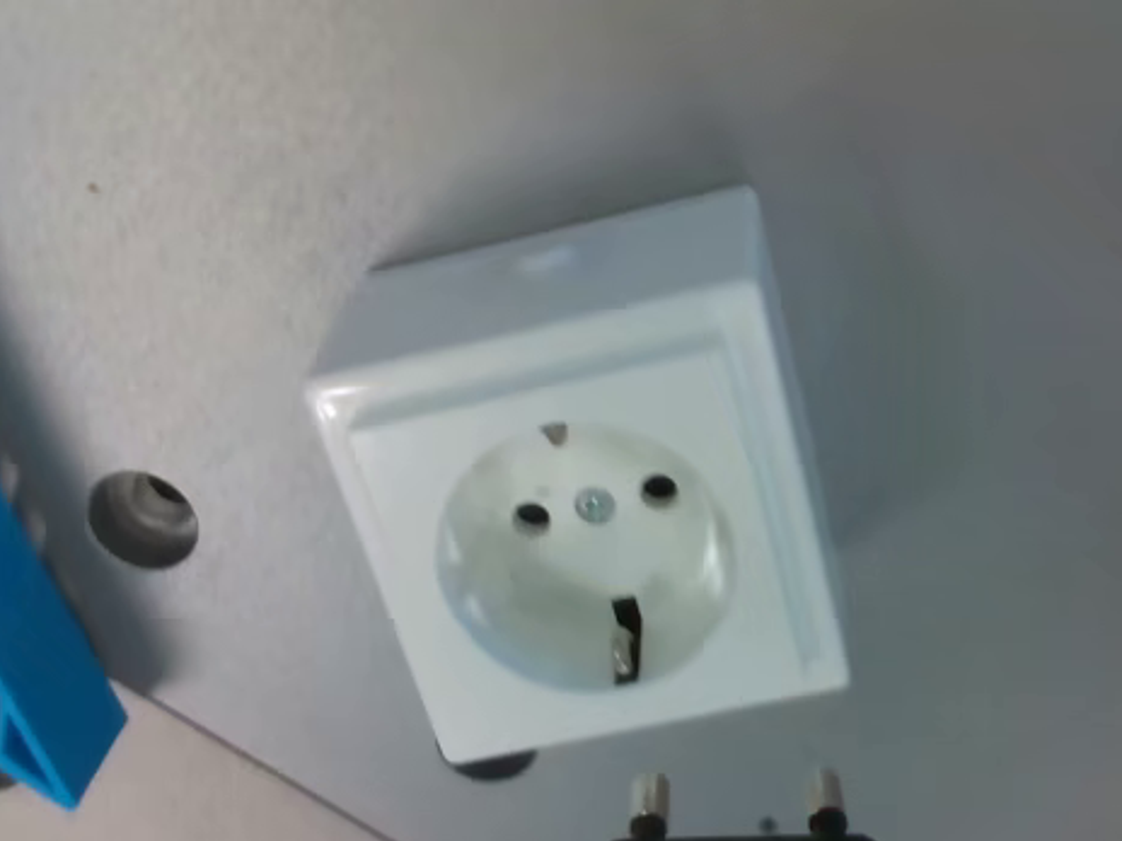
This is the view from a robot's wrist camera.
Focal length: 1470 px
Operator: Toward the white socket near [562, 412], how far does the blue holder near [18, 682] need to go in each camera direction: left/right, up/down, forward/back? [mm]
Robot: 90 millimeters right / 37 millimeters up / 47 millimeters back.
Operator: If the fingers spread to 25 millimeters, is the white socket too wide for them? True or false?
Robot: True.
